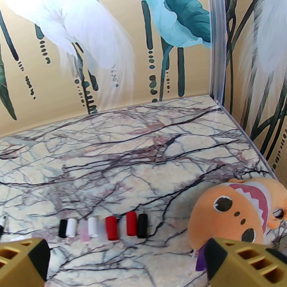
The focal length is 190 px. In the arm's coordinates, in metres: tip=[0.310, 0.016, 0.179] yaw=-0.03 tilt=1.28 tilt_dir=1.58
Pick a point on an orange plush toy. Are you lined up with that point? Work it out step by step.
Orange plush toy: at (241, 207)
Where the gripper would land, going straight down: (150, 273)
Error right in the image ≈ 0.114 m
Error up in the image ≈ 0.046 m
Image right, in the arm's axes = (cos(yaw), sin(yaw)) = (cos(-0.03), sin(-0.03)) = (1.000, -0.030)
Image up, in the arm's axes = (-sin(yaw), cos(yaw)) = (0.030, 1.000)
Move = error right · image right + error up · image up = 0.114 · (1.000, -0.030) + 0.046 · (0.030, 1.000) = (0.115, 0.043) m
New position = tip + move = (0.310, 0.016) + (0.115, 0.043) = (0.425, 0.059) m
Distance to move = √(0.115² + 0.043²) = 0.123 m
Lined up (within 0.02 m)? 0.123 ≥ 0.02, so no
